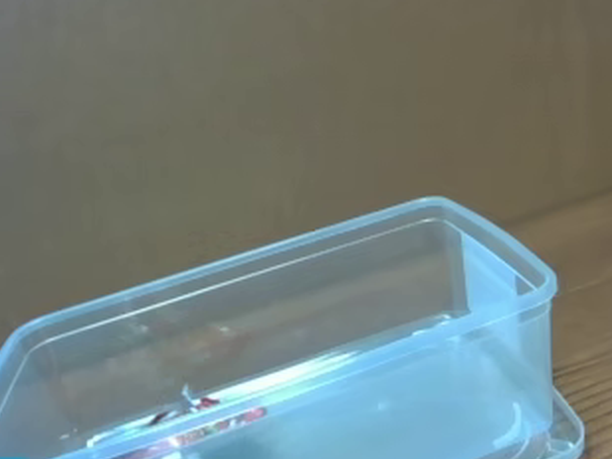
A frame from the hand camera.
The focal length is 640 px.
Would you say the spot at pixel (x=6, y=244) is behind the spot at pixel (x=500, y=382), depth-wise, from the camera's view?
Yep.
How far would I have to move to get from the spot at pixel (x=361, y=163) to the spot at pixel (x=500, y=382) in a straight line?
13.1 inches.
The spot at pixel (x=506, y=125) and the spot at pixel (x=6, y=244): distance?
18.8 inches.
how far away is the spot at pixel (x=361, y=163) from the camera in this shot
24.5 inches.
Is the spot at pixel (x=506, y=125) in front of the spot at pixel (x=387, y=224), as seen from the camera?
Nope.
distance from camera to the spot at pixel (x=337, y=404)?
12.1 inches.
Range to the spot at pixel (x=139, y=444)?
11.4 inches.
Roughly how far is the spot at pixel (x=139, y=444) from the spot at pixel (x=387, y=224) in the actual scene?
9.8 inches.
